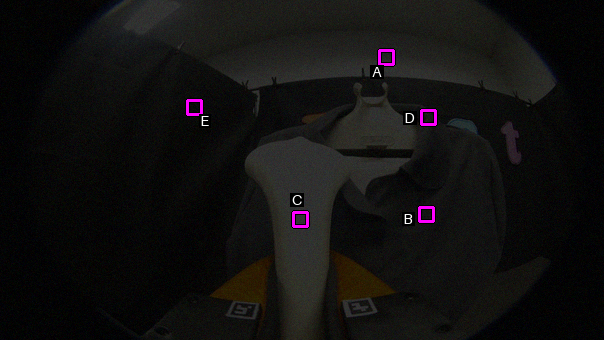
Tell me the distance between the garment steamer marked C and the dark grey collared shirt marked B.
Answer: 188mm
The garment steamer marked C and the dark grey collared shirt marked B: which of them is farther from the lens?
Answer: the dark grey collared shirt
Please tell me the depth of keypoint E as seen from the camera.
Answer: 789mm
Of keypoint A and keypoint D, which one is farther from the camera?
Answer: keypoint A
